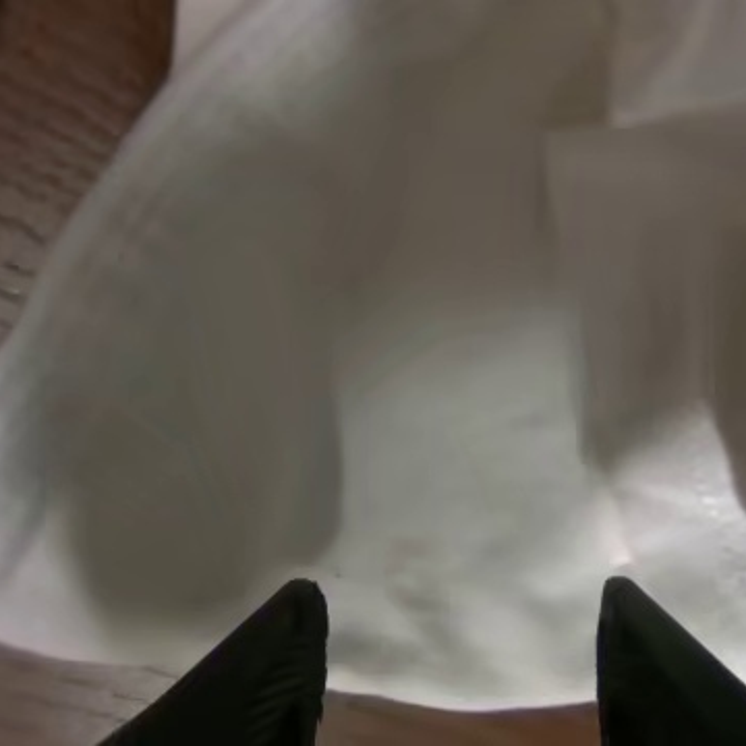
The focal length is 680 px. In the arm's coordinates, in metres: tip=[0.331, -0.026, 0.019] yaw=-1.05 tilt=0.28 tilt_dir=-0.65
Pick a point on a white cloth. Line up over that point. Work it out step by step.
White cloth: at (417, 361)
Spot straight below the gripper: (405, 509)
Error right in the picture ≈ 0.003 m
Error up in the picture ≈ 0.029 m
Picture right, in the arm's axes = (cos(yaw), sin(yaw)) = (cos(-1.05), sin(-1.05)) = (0.498, -0.867)
Picture up, in the arm's axes = (-sin(yaw), cos(yaw)) = (0.867, 0.498)
Move = error right * picture right + error up * picture up = 0.003 * (0.498, -0.867) + 0.029 * (0.867, 0.498) = (0.027, 0.012) m
New position = tip + move = (0.331, -0.026) + (0.027, 0.012) = (0.358, -0.014) m
Length of the move = sqrt(0.027^2 + 0.012^2) = 0.030 m
Already lined up (within 0.02 m)? 0.030 >= 0.02, so no
